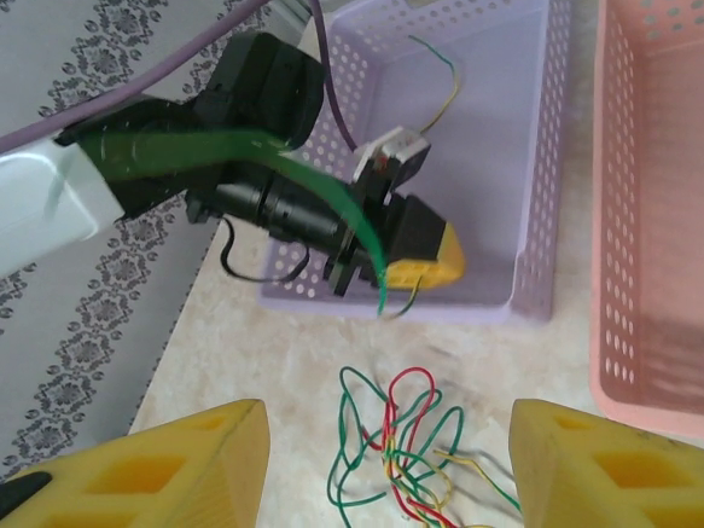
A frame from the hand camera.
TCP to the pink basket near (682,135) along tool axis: 10.5 inches.
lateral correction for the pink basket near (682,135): 8.3 inches to the right.
